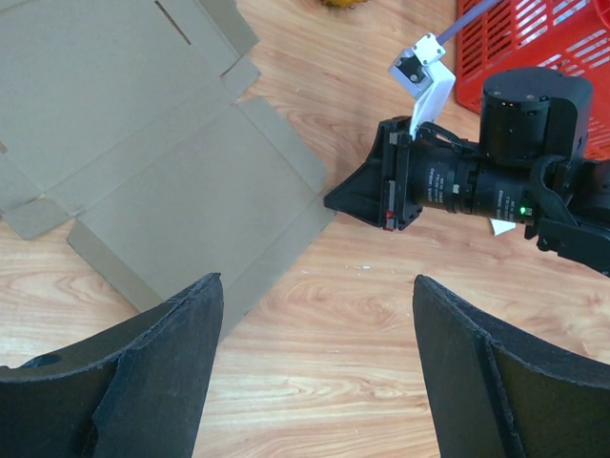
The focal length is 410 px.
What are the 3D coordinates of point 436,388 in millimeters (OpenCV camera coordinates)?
(38, 46, 116)

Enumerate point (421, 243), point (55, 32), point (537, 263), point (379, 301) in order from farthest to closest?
1. point (537, 263)
2. point (421, 243)
3. point (379, 301)
4. point (55, 32)

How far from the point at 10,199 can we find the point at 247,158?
8.05 inches

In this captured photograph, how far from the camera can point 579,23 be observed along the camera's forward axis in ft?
1.378

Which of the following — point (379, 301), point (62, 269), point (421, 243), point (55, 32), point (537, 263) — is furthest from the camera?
point (537, 263)

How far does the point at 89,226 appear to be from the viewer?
34.9 centimetres

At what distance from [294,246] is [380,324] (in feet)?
0.445

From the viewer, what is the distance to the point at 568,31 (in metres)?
0.434

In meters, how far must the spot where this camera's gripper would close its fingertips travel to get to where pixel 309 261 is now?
0.288

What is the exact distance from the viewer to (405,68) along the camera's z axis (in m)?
0.338

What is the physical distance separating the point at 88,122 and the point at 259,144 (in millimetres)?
159

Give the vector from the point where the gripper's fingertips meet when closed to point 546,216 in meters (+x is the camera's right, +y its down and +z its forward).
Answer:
(0.172, -0.028, 0.143)

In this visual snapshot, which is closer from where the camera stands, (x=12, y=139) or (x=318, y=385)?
(x=12, y=139)

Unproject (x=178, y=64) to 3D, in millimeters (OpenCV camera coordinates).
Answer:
(-125, -164, 415)

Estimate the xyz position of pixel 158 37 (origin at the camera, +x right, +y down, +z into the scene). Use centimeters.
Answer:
(-14.4, -18.8, 41.1)

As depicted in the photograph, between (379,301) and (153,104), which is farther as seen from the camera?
(379,301)

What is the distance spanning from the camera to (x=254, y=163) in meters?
0.431

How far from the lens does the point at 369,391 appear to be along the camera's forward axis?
43.8 cm

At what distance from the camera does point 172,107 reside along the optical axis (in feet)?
1.322

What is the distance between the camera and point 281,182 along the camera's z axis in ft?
1.447

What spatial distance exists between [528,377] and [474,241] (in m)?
0.533

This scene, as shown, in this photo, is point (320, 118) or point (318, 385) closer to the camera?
point (318, 385)

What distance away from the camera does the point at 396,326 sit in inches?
18.58

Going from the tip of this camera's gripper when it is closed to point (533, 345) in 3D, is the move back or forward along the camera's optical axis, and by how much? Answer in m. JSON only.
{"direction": "back", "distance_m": 0.065}

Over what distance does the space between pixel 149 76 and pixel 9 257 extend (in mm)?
200

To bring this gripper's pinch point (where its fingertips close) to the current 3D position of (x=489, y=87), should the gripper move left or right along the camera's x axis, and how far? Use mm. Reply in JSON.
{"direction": "right", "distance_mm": 124}

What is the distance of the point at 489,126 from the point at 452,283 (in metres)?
0.282
